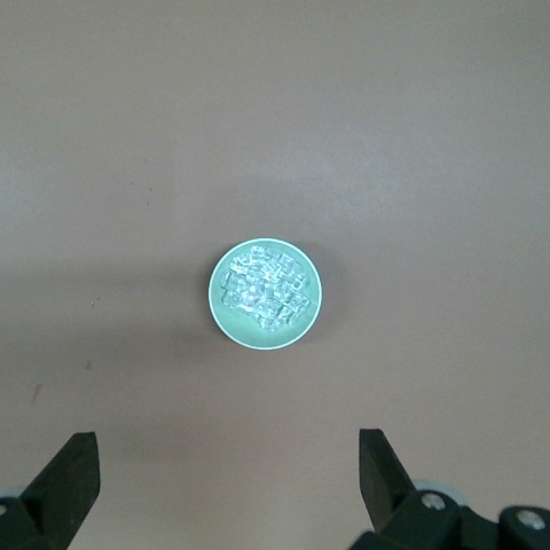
**Question:** Is the ice more than 5 centimetres off-axis relative to the gripper? Reply YES or NO.
**Answer:** NO

**Question:** Given the fingertips' 22 centimetres straight-line range, does the bowl located at (218, 313) lie out of range? Reply YES or NO.
**Answer:** YES

